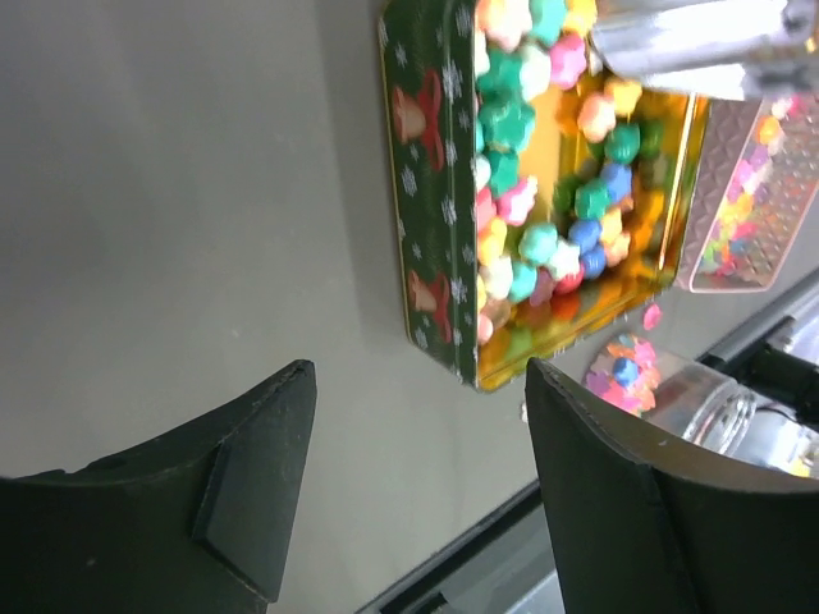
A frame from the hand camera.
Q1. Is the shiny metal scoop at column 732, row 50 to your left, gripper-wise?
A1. no

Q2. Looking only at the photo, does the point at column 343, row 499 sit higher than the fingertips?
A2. no

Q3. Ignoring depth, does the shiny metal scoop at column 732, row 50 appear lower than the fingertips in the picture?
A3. no

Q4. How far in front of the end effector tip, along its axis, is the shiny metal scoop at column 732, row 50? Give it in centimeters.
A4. 14.8

